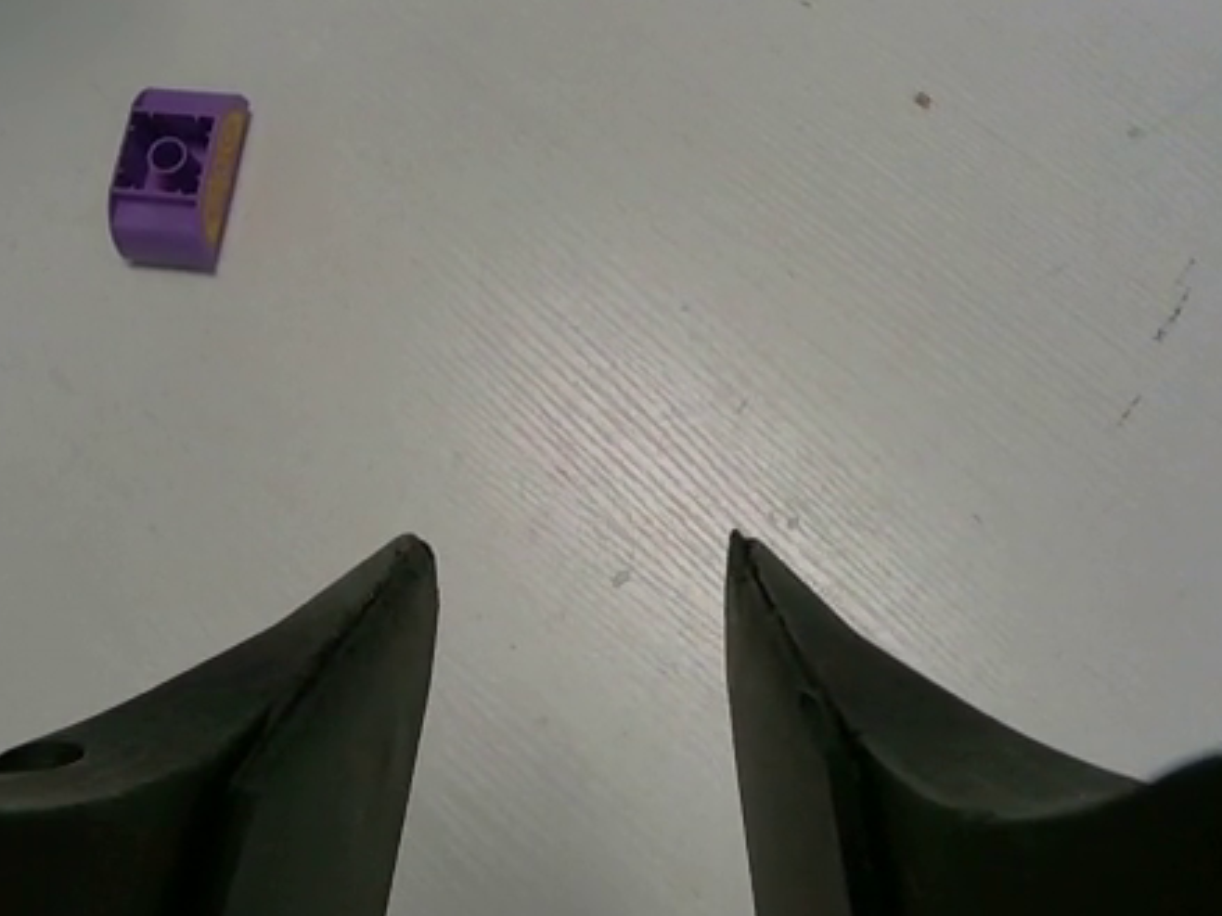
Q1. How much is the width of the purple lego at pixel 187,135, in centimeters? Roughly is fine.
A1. Roughly 4cm

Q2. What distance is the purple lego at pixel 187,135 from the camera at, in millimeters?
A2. Roughly 369mm

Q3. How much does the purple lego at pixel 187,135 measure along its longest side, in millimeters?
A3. Roughly 59mm

